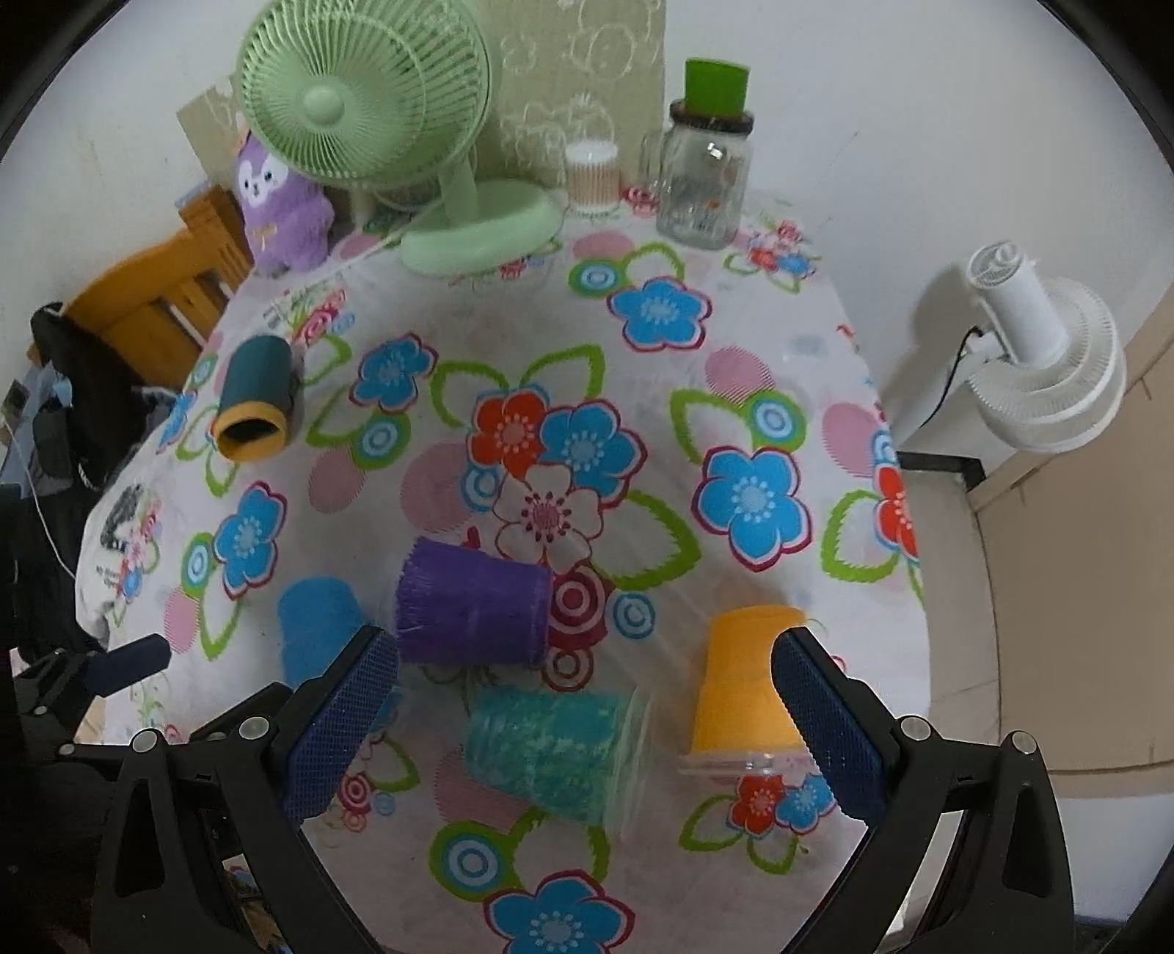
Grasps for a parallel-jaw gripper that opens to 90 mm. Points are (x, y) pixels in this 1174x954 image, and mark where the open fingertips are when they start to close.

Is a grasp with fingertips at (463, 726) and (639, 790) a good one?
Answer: Yes

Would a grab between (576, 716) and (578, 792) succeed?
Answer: No

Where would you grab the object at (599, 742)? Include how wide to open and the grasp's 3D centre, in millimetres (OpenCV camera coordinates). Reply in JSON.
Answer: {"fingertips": [[544, 828], [561, 669]], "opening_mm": 82, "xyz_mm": [-14, 117, 190]}

